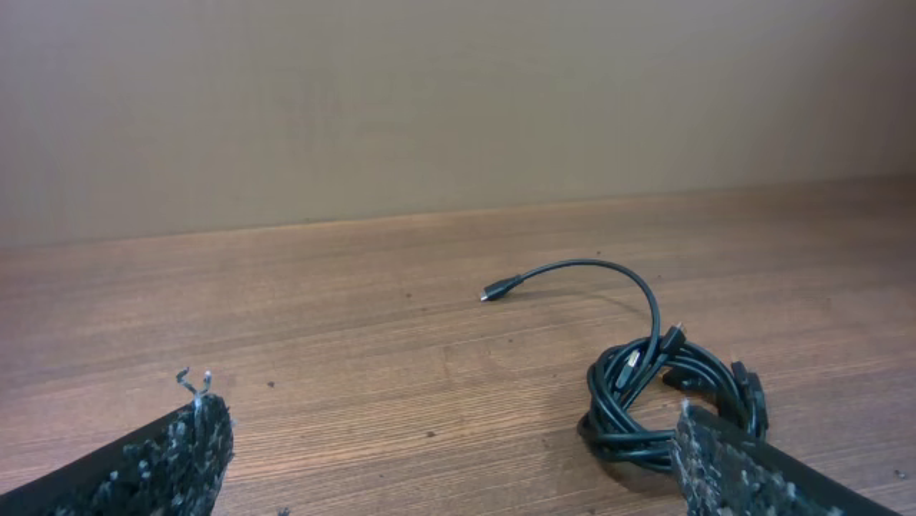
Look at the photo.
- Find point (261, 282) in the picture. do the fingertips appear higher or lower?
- The fingertips are lower in the picture.
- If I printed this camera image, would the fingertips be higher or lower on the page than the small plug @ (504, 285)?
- The fingertips are lower in the camera image.
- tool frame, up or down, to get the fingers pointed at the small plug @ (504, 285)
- Move down.
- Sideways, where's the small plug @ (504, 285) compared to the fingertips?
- Should be 4.4 cm to the right.
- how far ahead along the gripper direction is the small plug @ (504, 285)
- Something like 32.4 cm.
